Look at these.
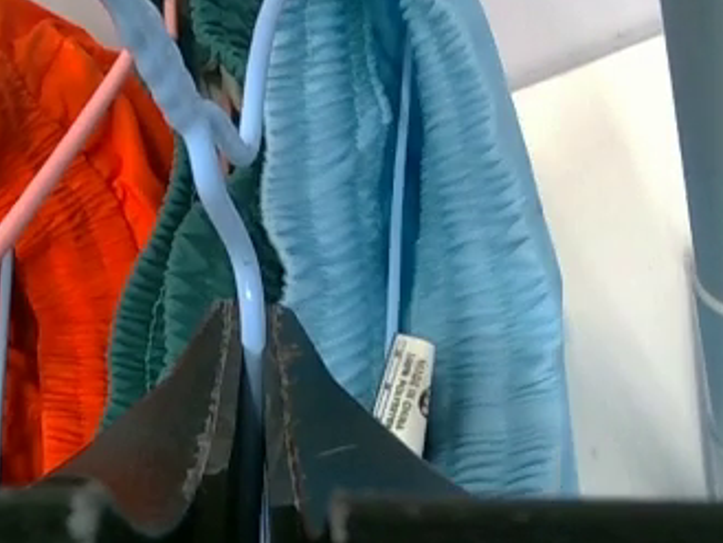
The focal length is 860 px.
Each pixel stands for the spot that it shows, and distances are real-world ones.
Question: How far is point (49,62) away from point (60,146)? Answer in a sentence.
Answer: That's roughly 0.047 m.

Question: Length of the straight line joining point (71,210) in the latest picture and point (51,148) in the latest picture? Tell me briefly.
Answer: About 0.027 m.

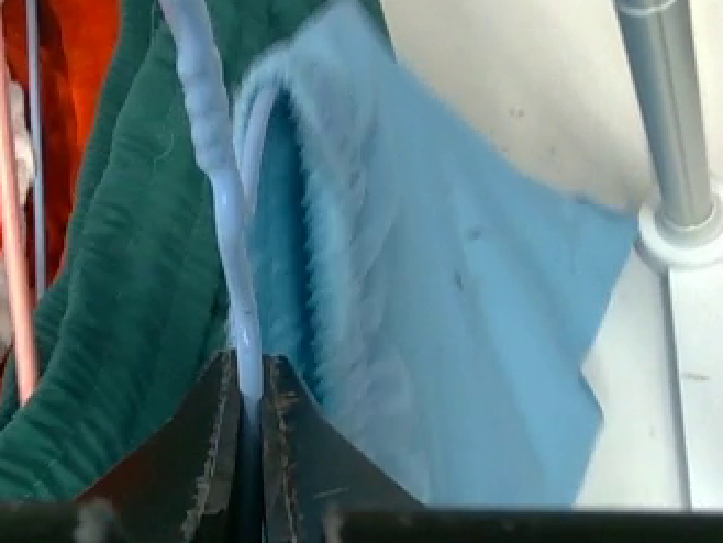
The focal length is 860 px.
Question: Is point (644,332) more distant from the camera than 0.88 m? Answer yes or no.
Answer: No.

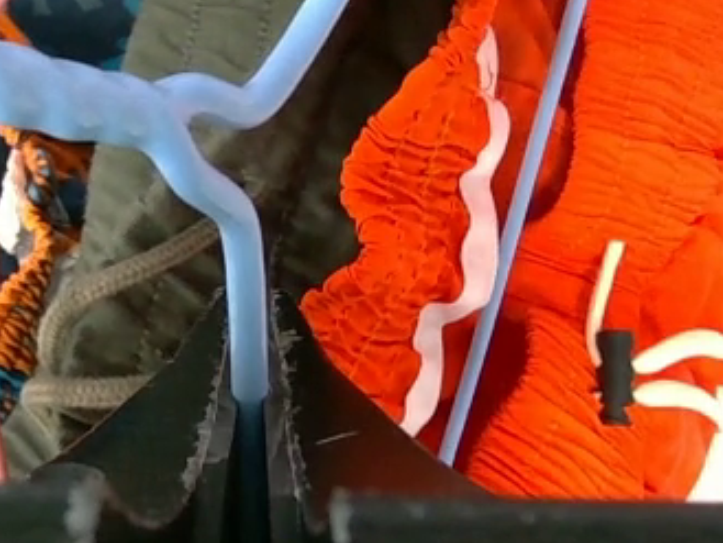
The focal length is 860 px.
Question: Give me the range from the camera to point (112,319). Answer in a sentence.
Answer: Point (112,319) sits about 0.141 m away.

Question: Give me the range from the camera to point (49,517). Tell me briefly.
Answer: About 0.030 m from the camera.

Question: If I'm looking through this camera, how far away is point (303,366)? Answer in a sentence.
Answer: That's 0.102 m.

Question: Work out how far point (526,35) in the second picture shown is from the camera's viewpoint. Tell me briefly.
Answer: 0.629 m, roughly.

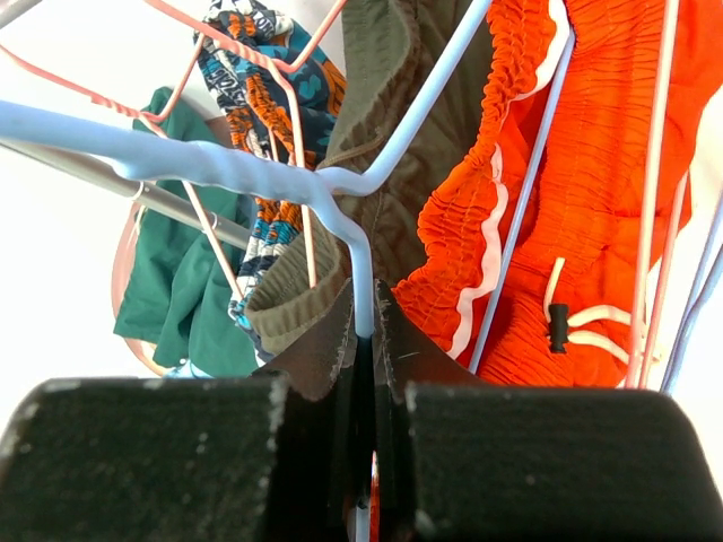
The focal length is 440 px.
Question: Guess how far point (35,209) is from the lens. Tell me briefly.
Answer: Somewhere near 0.773 m.

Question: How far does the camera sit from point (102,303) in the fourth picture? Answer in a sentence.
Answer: Point (102,303) in the fourth picture sits about 0.845 m away.

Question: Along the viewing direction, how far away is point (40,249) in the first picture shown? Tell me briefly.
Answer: About 0.318 m from the camera.

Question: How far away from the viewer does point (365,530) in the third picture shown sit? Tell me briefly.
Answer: 0.033 m.

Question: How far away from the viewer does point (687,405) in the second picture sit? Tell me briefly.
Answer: Estimated at 0.502 m.

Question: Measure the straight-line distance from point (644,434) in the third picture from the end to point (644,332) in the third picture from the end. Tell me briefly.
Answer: 0.061 m

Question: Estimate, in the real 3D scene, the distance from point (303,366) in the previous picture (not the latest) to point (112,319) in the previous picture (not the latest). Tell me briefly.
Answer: roughly 0.053 m

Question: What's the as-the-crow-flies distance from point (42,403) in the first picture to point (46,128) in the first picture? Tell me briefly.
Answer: 0.106 m or so.

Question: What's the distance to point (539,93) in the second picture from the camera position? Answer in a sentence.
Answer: I'd estimate 0.610 m.

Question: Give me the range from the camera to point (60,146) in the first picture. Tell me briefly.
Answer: Maybe 0.300 m.

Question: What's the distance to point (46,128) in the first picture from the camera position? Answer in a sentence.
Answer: Point (46,128) in the first picture sits about 0.312 m away.

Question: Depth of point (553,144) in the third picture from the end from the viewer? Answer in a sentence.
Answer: The camera is 0.595 m from point (553,144) in the third picture from the end.

